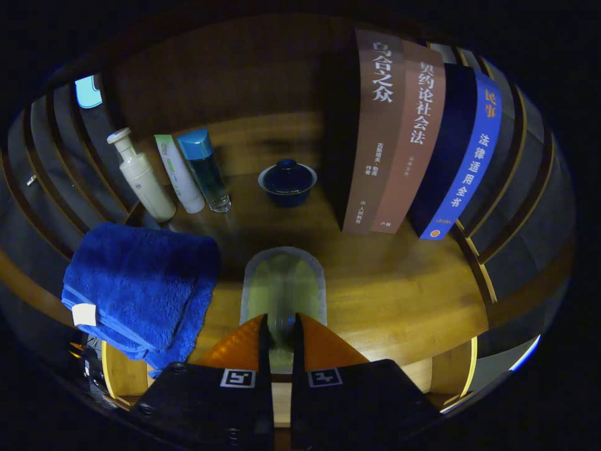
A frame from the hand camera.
(1) Report the depth value at the wooden countertop at pixel <397, 294>. Give it in cm.
Solution: 18.9 cm
(2) does pixel <193, 272> sit further than 20 cm away from the lens
Solution: no
(3) What is the Euclidean distance between pixel <193, 272> and the wooden countertop at pixel <397, 294> (cm)?
Solution: 20.5 cm
(4) Give the depth of the folded blue towel at pixel <143, 288> relative to the camera. Give it in cm.
Solution: 13.1 cm
(5) Tell me how far it is between the folded blue towel at pixel <143, 288> and pixel <428, 318>. Give it in cm.
Solution: 28.0 cm
(6) How much distance separates the camera from pixel <428, 318> (cm)?
Solution: 16.4 cm
(7) When you look at this photo, can you tell me which of the two, pixel <387, 349> or pixel <250, 245>, is positioned farther away from the camera that took it?
Solution: pixel <250, 245>
